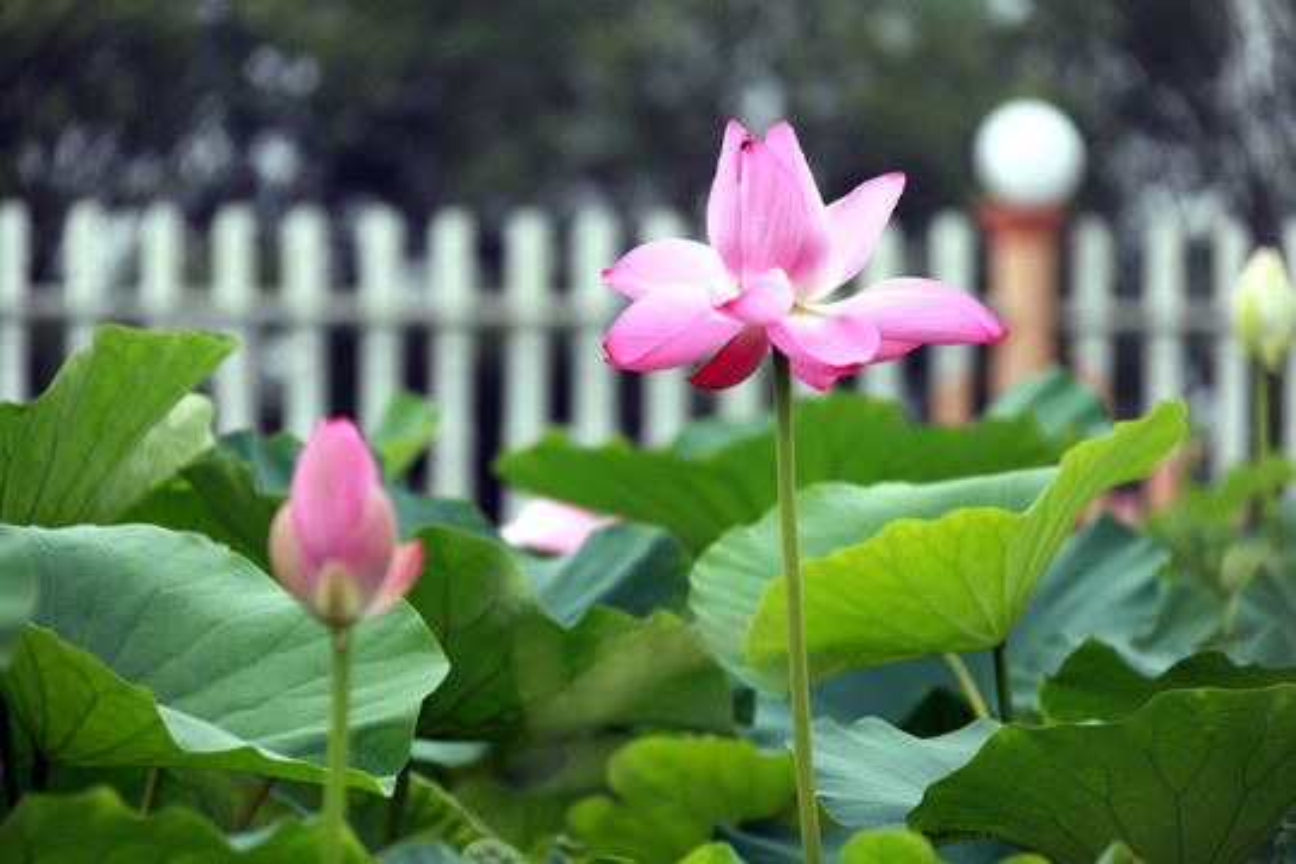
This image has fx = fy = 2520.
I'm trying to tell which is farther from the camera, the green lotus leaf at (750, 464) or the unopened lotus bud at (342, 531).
green lotus leaf
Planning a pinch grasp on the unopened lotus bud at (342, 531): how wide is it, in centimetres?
8.1
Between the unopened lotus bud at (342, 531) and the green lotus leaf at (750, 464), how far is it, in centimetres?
61.6
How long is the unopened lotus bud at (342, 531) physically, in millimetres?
130
